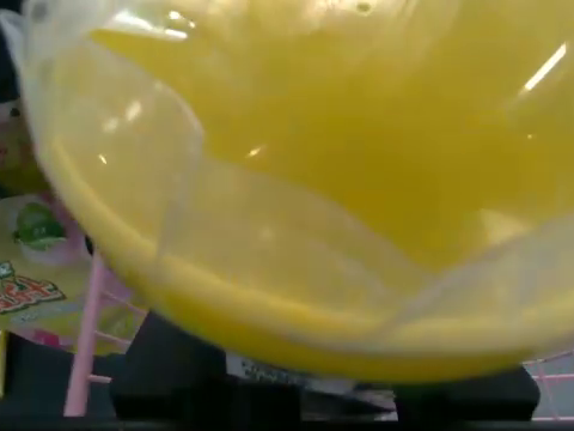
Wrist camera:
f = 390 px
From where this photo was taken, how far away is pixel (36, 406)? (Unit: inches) 15.1 inches.
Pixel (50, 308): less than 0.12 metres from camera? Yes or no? No.
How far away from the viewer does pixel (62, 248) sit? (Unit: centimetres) Roughly 25.5 centimetres.
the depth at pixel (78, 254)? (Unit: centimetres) It's 25.5 centimetres away.
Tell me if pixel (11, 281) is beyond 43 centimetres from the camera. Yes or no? No.
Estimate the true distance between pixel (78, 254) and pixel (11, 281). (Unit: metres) Roughly 0.069 metres.
